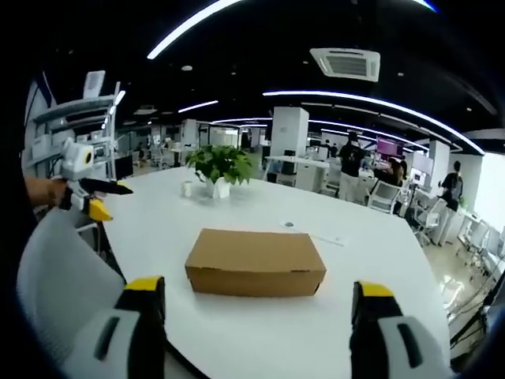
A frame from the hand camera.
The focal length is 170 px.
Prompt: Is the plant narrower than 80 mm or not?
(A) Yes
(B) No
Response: (B)

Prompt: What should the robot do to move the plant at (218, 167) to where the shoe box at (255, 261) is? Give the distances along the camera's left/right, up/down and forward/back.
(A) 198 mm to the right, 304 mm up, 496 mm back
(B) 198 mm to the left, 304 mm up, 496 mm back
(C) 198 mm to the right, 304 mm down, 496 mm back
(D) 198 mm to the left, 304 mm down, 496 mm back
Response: (C)

